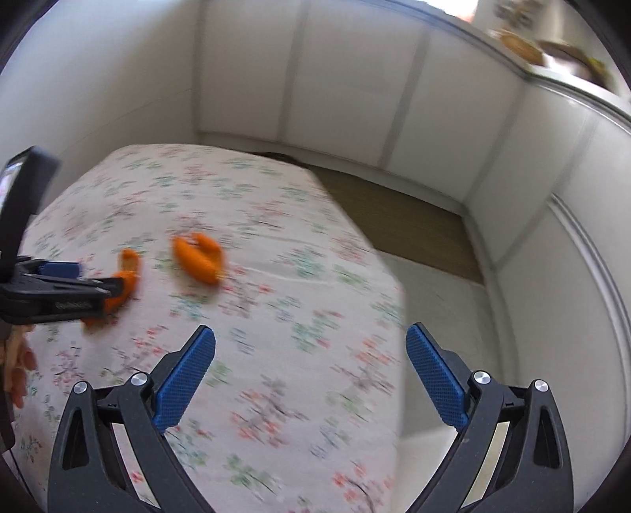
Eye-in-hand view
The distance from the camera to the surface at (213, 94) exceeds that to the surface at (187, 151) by 15.0 in.
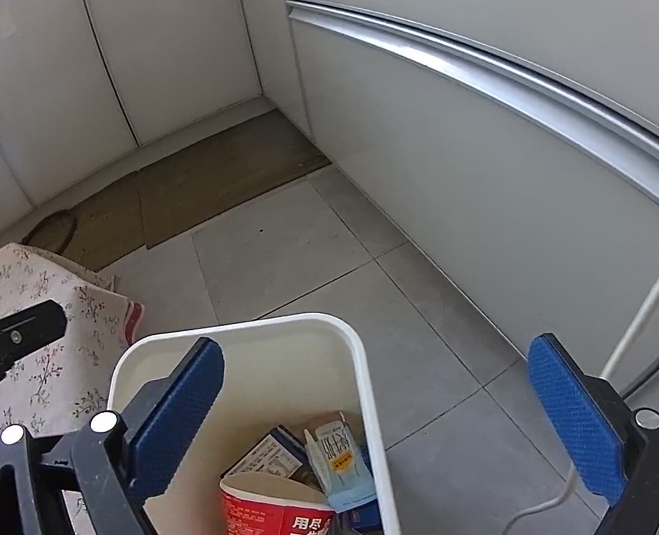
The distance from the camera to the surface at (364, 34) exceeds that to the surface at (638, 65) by 10.2 in.
